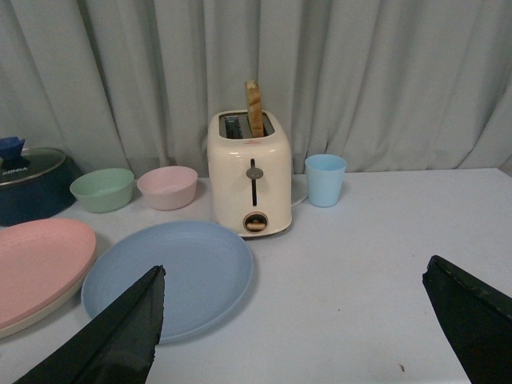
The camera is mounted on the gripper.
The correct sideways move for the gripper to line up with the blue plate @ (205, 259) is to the left.
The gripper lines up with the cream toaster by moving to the left.
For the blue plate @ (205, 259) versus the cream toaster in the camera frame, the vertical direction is down.
